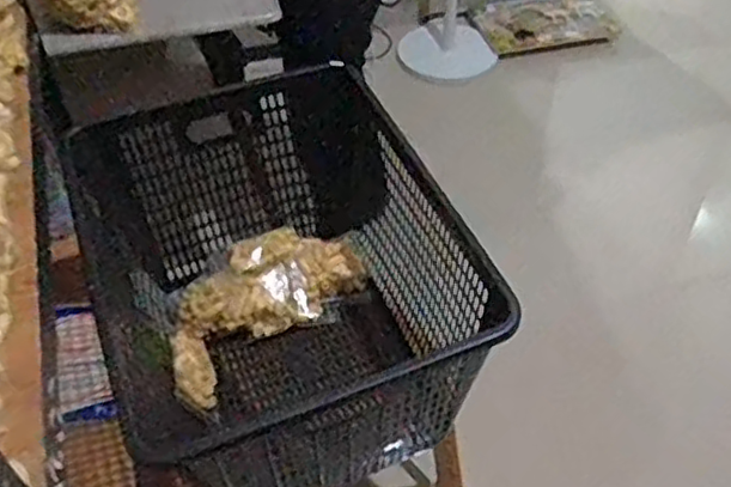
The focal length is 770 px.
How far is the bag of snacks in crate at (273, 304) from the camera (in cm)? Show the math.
Edges: (176, 394), (354, 249)
True span ≈ 35.0 cm
Span in pixels = √((354 − 176)² + (394 − 249)²) = 230 px
Depth = focal length × true span / span in pixels = 770 × 35.0 / 230 = 117.2 cm
